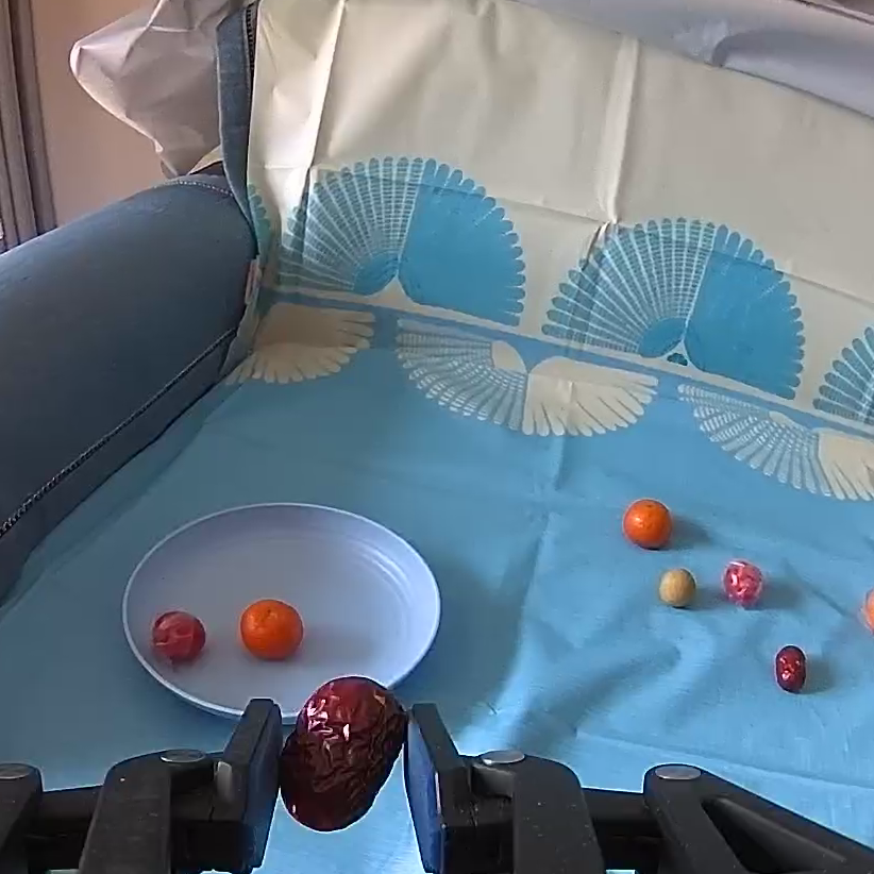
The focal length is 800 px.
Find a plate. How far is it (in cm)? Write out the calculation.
Location: (365, 592)
Edges: (122, 611), (439, 611)
Span in the image = 439 - 122 = 317 px
Actual span ~ 19.8 cm
Distance from the camera = focal length * actual span / span in the image = 800 * 19.8 / 317 = 50.0 cm
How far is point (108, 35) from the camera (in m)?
0.738
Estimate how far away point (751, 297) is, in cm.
70.4
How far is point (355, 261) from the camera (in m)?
0.808
